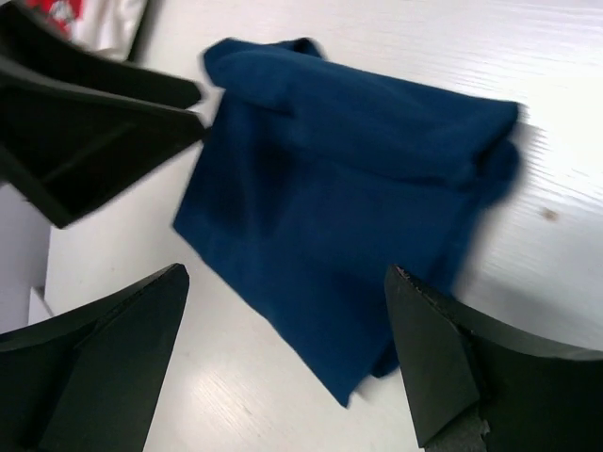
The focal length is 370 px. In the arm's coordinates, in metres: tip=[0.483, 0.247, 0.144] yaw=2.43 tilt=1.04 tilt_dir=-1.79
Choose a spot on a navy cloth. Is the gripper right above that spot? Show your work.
Navy cloth: pixel (337, 173)
Where the gripper would land: (392, 257)
Offset right in the image ≈ -0.039 m
Offset up in the image ≈ 0.053 m
Image right, in the arm's axes = (cos(yaw), sin(yaw)) = (cos(2.43), sin(2.43)) = (-0.757, 0.653)
Image up, in the arm's axes = (-sin(yaw), cos(yaw)) = (-0.653, -0.757)
Move = offset right * image right + offset up * image up = -0.039 * (-0.757, 0.653) + 0.053 * (-0.653, -0.757) = (-0.005, -0.066) m
Goal = tip + move = (0.483, 0.247) + (-0.005, -0.066) = (0.478, 0.181) m
Distance to move = sqrt((-0.005)^2 + (-0.066)^2) = 0.066 m
Lined up (within 0.02 m)? 0.066 >= 0.02, so no
